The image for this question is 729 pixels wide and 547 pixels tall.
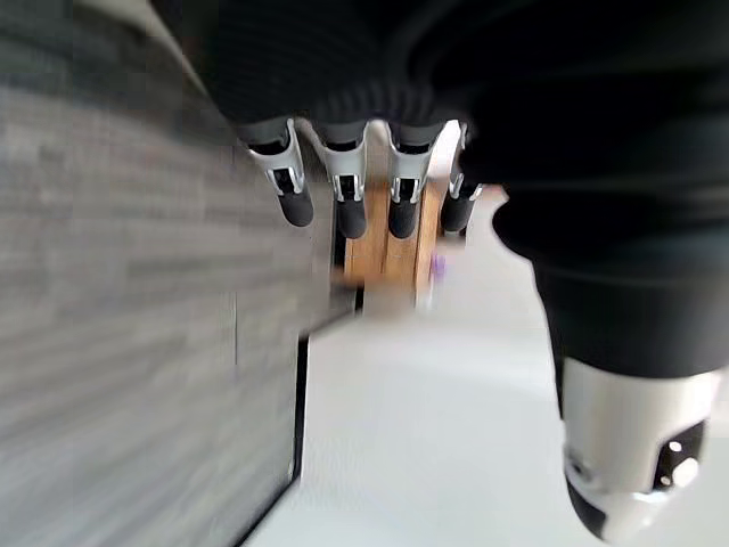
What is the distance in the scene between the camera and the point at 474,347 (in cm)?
131.5

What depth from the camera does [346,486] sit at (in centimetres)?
130.6

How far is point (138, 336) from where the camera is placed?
747 millimetres

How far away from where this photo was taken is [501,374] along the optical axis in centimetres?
108.6

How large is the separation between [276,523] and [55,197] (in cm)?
116.3

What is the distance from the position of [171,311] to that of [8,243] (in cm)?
31.6

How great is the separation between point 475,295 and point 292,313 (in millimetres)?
770

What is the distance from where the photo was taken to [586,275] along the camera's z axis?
59mm

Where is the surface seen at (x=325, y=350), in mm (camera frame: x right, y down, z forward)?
(-174, 207, 1306)

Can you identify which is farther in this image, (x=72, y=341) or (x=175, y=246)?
(x=175, y=246)

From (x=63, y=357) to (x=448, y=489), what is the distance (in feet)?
3.56

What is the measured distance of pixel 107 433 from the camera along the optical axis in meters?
0.71

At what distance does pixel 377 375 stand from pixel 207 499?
605 millimetres

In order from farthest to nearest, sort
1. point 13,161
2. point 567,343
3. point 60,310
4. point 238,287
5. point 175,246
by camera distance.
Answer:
point 238,287 → point 175,246 → point 60,310 → point 13,161 → point 567,343

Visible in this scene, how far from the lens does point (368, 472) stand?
4.158 feet

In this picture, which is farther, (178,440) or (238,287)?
(238,287)

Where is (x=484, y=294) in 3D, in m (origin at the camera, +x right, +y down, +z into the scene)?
(0.474, 0.002, 1.504)

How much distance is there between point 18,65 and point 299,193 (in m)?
0.68

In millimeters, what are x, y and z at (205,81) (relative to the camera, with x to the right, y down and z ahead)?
(-33, -42, 71)

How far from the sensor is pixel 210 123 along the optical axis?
851 millimetres

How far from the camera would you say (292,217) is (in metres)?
0.17

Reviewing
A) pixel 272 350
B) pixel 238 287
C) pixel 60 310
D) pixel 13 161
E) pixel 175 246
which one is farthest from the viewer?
pixel 272 350

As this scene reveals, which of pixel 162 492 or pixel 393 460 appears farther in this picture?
pixel 393 460
